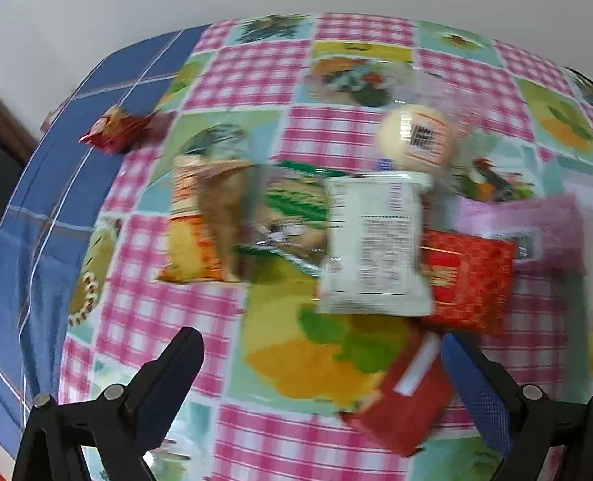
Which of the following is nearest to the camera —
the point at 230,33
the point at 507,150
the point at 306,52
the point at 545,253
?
the point at 545,253

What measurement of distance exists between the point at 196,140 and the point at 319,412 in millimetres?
246

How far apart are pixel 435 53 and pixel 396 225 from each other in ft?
0.851

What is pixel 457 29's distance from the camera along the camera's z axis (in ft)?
0.927

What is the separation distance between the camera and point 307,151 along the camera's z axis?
0.230m

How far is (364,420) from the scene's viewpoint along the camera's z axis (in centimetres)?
12.8

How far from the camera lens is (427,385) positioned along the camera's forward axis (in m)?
0.130

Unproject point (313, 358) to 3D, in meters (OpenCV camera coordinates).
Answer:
(0.009, 0.072, 0.169)

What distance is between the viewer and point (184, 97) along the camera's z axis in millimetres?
286

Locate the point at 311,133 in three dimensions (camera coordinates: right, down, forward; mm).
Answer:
(11, -90, 236)

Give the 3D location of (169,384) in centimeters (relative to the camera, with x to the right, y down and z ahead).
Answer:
(-4.1, 4.5, 7.9)

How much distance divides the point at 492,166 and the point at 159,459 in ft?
1.158

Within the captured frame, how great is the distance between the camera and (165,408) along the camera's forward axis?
74 mm

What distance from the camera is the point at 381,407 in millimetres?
130

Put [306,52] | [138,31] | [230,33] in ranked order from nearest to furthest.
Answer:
[306,52], [230,33], [138,31]

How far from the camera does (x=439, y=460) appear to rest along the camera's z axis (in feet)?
0.419

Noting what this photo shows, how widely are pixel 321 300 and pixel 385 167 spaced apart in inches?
3.70

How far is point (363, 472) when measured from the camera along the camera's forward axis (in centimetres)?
13.3

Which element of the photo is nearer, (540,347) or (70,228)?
(540,347)

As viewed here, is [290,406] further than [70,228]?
No

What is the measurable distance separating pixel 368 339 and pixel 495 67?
344mm

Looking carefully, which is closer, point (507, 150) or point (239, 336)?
point (239, 336)

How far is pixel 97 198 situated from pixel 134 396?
261 mm
